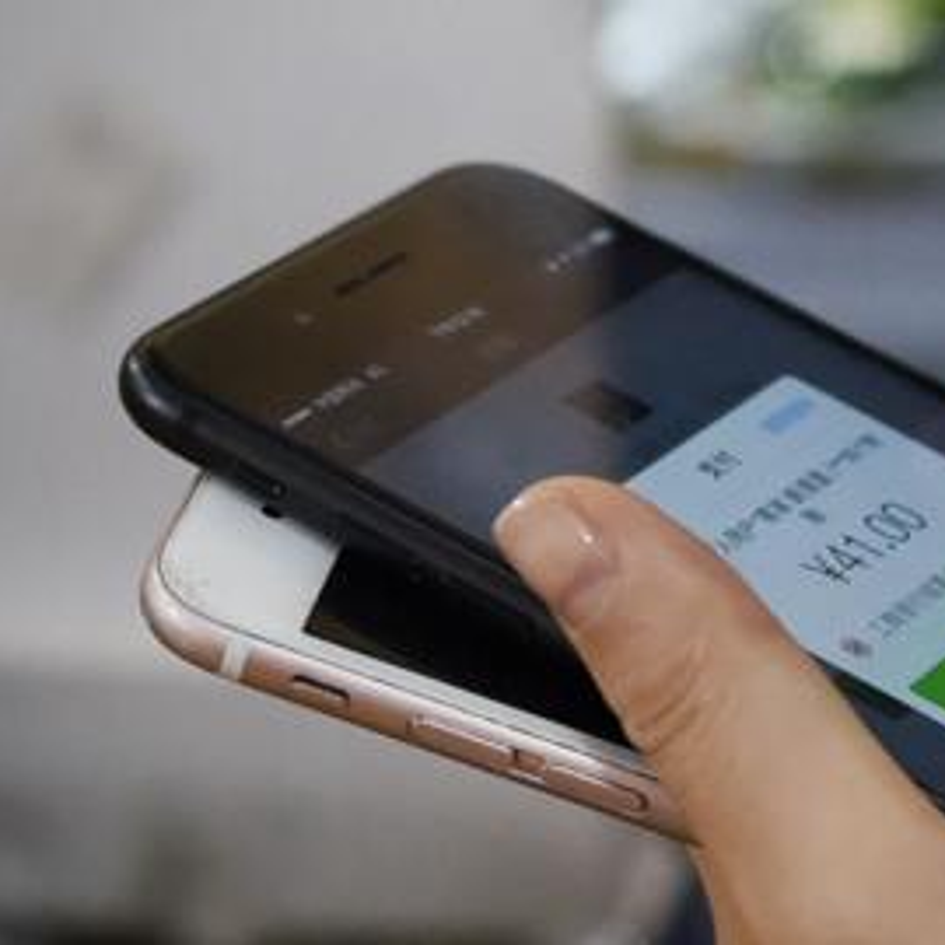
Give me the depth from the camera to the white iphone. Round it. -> Depth: 20 inches.
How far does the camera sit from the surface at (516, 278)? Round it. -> Looks like 22 inches.
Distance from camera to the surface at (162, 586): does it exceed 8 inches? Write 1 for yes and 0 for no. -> 1
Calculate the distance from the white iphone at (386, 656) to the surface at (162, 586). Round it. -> They're about 1 inch apart.
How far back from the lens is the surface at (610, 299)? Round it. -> The camera is 22 inches from the surface at (610, 299).
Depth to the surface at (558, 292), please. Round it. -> About 22 inches from the camera.
